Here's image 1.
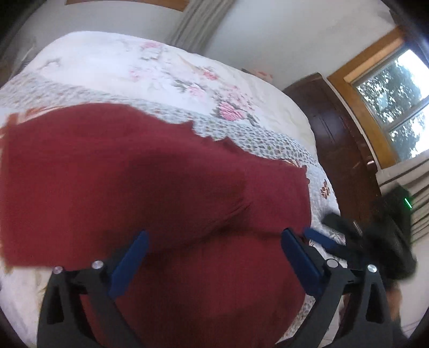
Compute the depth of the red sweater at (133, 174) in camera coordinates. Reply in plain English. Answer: About 17.4cm.
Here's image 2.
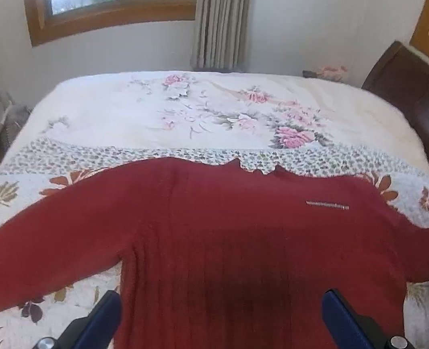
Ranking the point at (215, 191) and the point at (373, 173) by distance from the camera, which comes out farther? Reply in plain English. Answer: Farther: the point at (373, 173)
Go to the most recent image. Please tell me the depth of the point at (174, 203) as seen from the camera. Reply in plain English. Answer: 38.0cm, roughly.
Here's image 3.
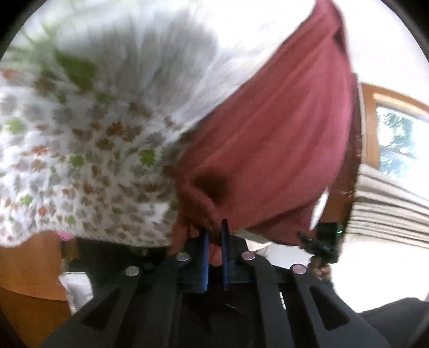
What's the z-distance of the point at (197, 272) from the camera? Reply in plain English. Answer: It's roughly 6.9cm from the lens.
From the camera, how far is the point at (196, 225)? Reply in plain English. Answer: Approximately 11.3cm.
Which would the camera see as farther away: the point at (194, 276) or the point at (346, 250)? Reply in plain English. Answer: It's the point at (346, 250).
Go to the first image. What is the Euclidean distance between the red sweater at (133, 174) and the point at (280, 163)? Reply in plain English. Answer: 31.9cm or so.
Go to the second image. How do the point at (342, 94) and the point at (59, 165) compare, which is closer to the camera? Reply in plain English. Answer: The point at (59, 165) is the nearer one.
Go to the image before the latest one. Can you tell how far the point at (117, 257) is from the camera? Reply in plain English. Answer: It's roughly 31.1cm from the lens.
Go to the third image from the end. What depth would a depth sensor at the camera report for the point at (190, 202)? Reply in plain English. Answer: The depth is 19.0cm.
